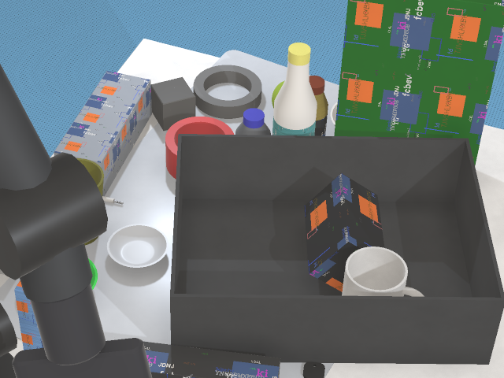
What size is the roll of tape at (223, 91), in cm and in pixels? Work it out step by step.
Physical size ≈ 10.5 cm
Edge pixels: (194, 91), (261, 91)
Apparent size = 261 − 194 = 67 px
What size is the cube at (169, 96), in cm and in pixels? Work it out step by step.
Physical size ≈ 6.3 cm
Edge pixels: (162, 82), (181, 119)
Apparent size = √((181 − 162)² + (119 − 82)²) = 42 px
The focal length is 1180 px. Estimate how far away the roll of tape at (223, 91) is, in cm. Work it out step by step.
Depth = focal length × physical size / apparent size = 1180 × 10.5 / 67 = 184.9 cm
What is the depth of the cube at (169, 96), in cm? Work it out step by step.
Depth = focal length × physical size / apparent size = 1180 × 6.3 / 42 = 177.0 cm
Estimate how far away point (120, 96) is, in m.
1.75
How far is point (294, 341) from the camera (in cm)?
145.1
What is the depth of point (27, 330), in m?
1.38
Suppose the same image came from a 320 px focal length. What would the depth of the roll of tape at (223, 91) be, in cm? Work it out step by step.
Depth = focal length × physical size / apparent size = 320 × 10.5 / 67 = 50.1 cm
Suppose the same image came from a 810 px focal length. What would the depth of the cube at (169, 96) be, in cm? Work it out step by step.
Depth = focal length × physical size / apparent size = 810 × 6.3 / 42 = 121.5 cm
